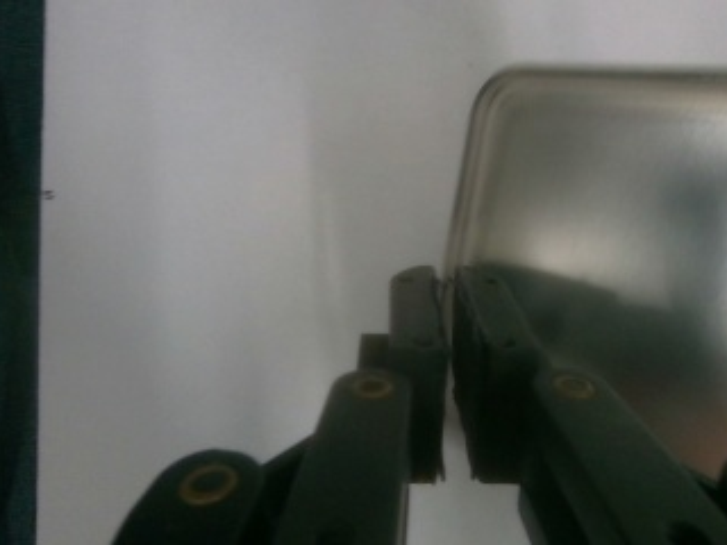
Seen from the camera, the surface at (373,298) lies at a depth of 16.6 centimeters.
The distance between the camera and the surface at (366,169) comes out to 17.2 centimeters.
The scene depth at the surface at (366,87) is 17.7 centimeters.
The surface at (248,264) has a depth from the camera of 16.1 centimeters.
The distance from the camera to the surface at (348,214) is 16.9 centimeters.
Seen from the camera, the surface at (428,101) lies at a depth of 18.1 centimeters.
